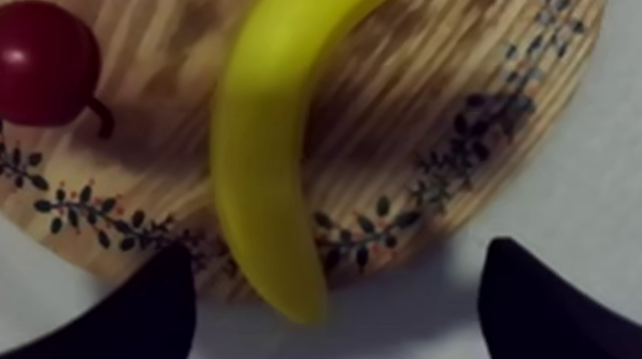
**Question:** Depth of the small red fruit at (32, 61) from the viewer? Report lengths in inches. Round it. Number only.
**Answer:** 7

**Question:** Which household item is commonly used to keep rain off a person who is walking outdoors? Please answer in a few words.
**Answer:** An umbrella

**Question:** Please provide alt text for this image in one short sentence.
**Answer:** A banana and a dark red fruit with a stem rest on a wooden board decorated with a leafy pattern.

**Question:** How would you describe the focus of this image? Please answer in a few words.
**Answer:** Soft and somewhat blurry

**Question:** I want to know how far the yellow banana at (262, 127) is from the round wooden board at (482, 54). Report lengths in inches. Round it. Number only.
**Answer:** 4

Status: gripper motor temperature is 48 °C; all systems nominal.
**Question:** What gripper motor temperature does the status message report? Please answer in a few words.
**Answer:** 48 °C

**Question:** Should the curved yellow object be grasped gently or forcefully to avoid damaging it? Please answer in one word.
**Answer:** Gently

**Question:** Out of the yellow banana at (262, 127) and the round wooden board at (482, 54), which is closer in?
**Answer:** yellow banana

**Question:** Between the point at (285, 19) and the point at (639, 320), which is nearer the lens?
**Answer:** point at (285, 19)

